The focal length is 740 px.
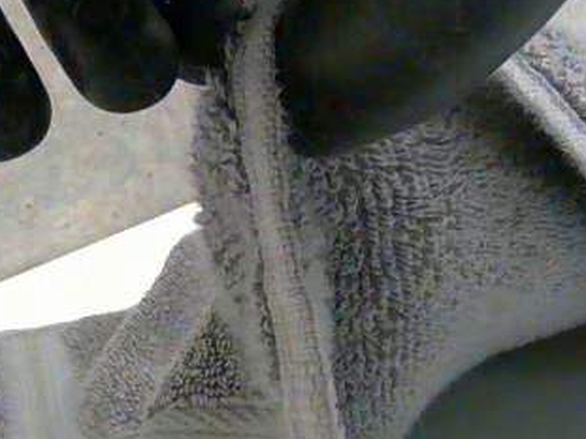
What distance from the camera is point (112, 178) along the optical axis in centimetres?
63.2

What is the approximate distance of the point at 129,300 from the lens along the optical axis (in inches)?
19.28

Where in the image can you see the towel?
(366, 309)

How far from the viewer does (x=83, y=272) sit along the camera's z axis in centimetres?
56.5

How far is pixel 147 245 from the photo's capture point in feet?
1.942

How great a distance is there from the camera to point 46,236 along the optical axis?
1.991 ft

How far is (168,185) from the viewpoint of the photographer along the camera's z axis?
661mm

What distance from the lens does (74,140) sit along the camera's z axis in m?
0.609

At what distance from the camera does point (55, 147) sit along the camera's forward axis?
602mm
